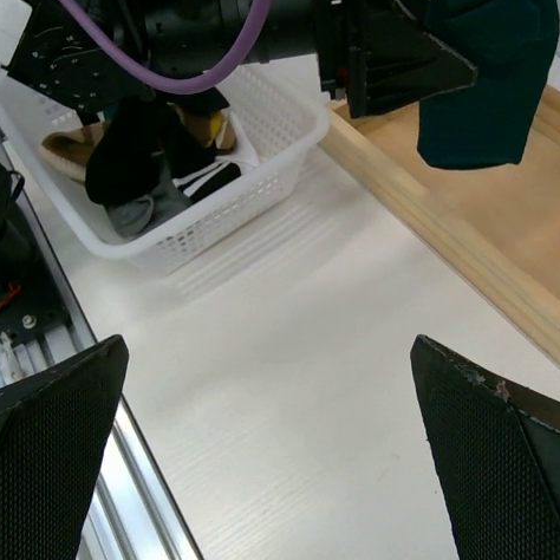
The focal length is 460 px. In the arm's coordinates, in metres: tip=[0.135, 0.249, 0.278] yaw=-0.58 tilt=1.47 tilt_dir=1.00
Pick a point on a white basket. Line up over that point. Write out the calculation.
White basket: pixel (282, 122)
Spot straight below the gripper: (295, 492)
Gap right in the picture ≈ -0.002 m
Gap up in the picture ≈ 0.361 m
Picture right, in the arm's axes = (cos(yaw), sin(yaw)) = (cos(-0.58), sin(-0.58)) = (0.836, -0.548)
Picture up, in the arm's axes = (-sin(yaw), cos(yaw)) = (0.548, 0.836)
Move = gap right × picture right + gap up × picture up = -0.002 × (0.836, -0.548) + 0.361 × (0.548, 0.836) = (0.196, 0.303) m
New position = tip + move = (0.135, 0.249) + (0.196, 0.303) = (0.331, 0.552) m
Distance to move = √(0.196² + 0.303²) = 0.361 m
Lined up before moving (within 0.02 m)? 0.361 ≥ 0.02, so no
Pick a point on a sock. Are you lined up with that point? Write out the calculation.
Sock: pixel (474, 128)
Spot straight below the gripper: (295, 492)
Gap right in the picture ≈ 0.135 m
Gap up in the picture ≈ 0.199 m
Picture right, in the arm's axes = (cos(yaw), sin(yaw)) = (cos(-0.58), sin(-0.58)) = (0.836, -0.548)
Picture up, in the arm's axes = (-sin(yaw), cos(yaw)) = (0.548, 0.836)
Move = gap right × picture right + gap up × picture up = 0.135 × (0.836, -0.548) + 0.199 × (0.548, 0.836) = (0.222, 0.092) m
New position = tip + move = (0.135, 0.249) + (0.222, 0.092) = (0.357, 0.341) m
Distance to move = √(0.222² + 0.092²) = 0.240 m
Lined up (within 0.02 m)? 0.240 ≥ 0.02, so no
